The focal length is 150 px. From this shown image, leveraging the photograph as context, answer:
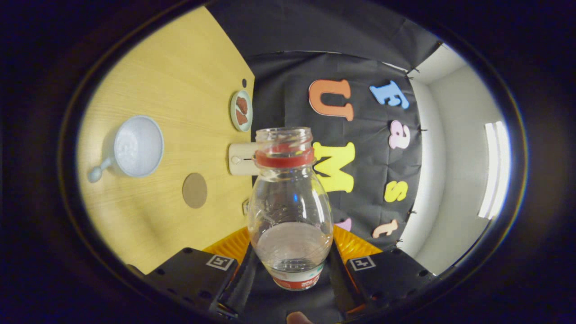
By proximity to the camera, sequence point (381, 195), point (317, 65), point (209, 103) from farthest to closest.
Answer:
1. point (381, 195)
2. point (317, 65)
3. point (209, 103)

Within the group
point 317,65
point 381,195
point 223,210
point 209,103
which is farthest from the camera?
point 381,195

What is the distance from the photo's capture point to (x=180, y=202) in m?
0.26

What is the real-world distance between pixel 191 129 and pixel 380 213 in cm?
125.1

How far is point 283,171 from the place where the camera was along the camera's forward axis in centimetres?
8.8

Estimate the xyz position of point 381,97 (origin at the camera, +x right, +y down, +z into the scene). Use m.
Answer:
(0.685, -0.621, 0.862)

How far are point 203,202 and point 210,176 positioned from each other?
9.4cm

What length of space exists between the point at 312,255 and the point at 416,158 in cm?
134.7

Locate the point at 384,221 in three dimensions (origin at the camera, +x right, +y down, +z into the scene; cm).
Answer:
(74.4, 50.0, 95.8)

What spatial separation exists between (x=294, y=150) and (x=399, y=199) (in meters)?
1.27

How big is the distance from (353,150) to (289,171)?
35.02 inches

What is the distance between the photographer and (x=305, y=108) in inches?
32.48

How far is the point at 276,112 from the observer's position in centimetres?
80.4

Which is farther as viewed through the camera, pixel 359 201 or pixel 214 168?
pixel 359 201

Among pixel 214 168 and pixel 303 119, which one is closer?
pixel 214 168

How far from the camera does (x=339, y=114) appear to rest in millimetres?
849

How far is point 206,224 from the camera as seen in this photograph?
1.120 feet

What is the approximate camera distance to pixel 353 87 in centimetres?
83.7

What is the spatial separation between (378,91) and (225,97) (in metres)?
1.07

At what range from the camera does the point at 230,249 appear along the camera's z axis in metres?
0.09

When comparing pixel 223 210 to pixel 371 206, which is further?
pixel 371 206

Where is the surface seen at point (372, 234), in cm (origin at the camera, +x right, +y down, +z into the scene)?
(65.8, 63.1, 96.1)

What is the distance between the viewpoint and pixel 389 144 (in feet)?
2.94
